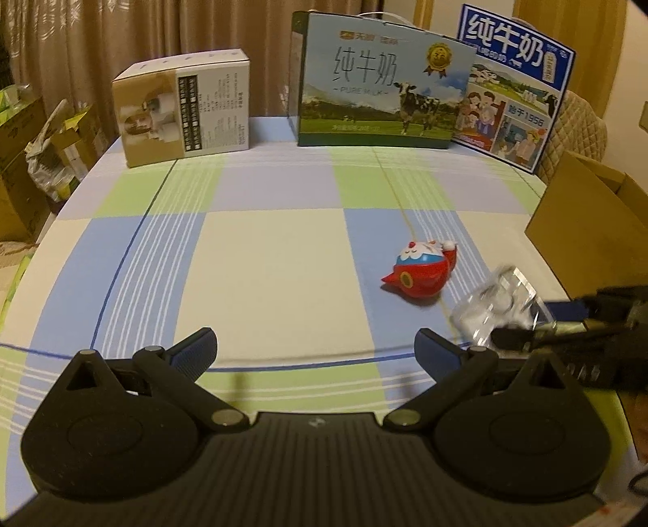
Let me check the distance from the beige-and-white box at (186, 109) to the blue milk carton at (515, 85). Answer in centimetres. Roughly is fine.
About 53 centimetres

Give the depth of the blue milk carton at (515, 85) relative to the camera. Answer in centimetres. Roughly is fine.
About 38 centimetres

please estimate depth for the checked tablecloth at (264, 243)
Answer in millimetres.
About 274 millimetres

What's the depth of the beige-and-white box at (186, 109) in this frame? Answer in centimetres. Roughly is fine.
About 33 centimetres

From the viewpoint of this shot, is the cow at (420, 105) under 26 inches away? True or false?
True

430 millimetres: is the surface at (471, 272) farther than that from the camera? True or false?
False

